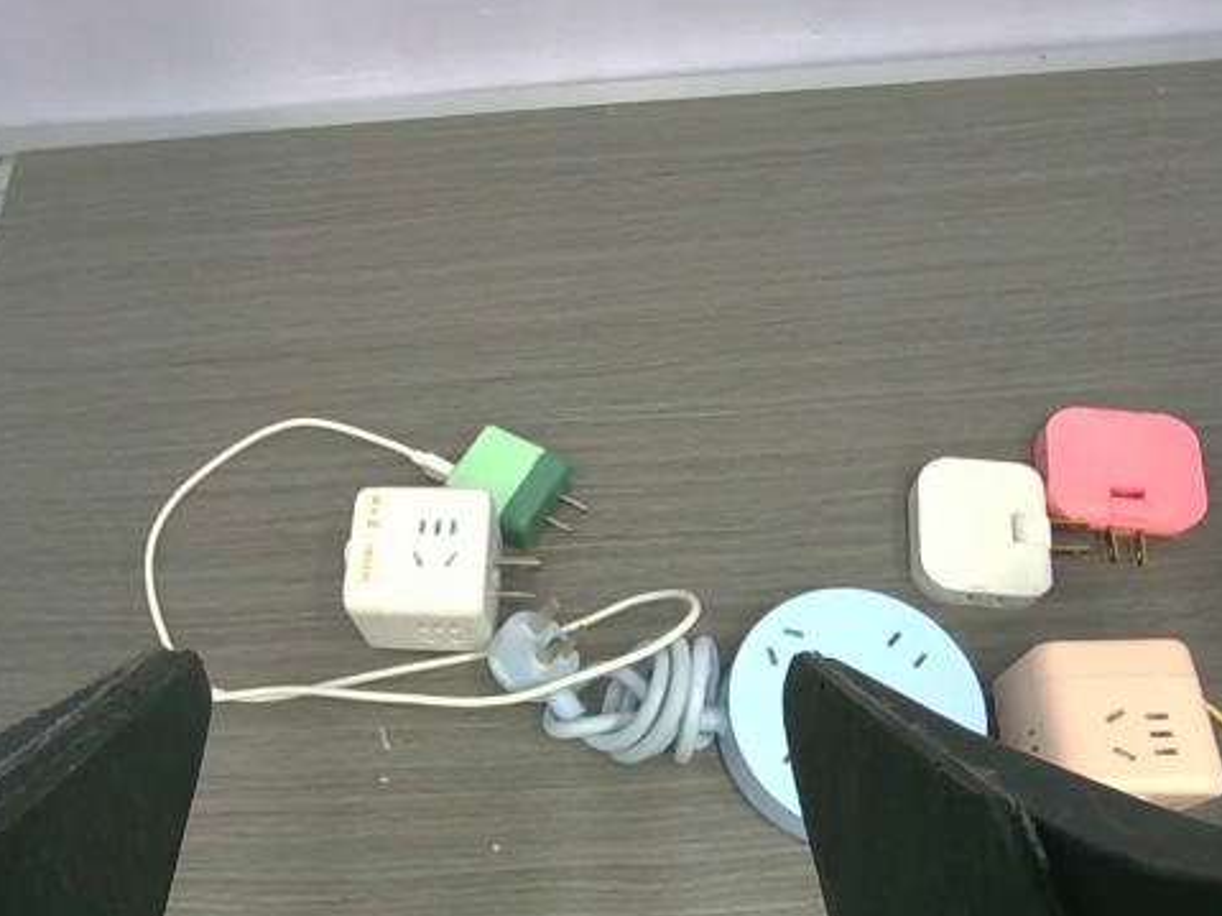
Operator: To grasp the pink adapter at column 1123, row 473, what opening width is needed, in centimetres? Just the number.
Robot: 6.6
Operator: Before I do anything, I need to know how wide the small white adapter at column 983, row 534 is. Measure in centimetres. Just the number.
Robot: 5.9
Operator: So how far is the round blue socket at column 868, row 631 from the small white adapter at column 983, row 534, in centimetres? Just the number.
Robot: 7.7
